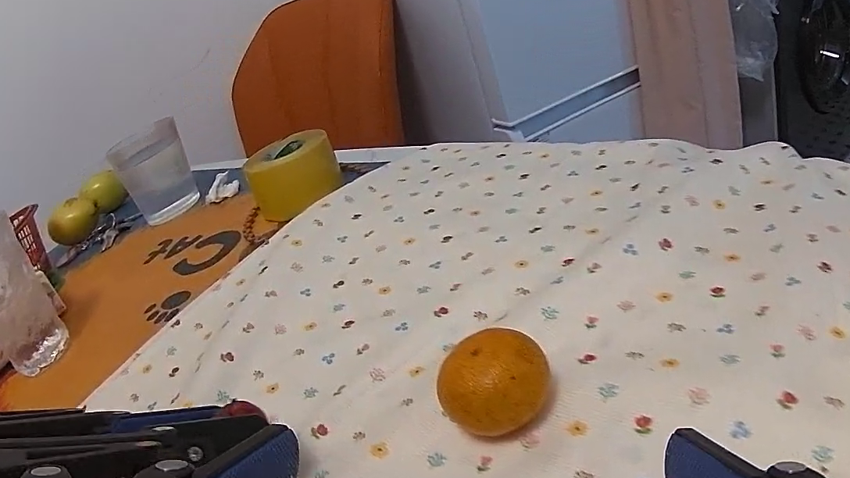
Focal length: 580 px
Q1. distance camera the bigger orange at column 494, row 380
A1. Depth: 213 mm.

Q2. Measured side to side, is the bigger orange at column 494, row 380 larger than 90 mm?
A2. no

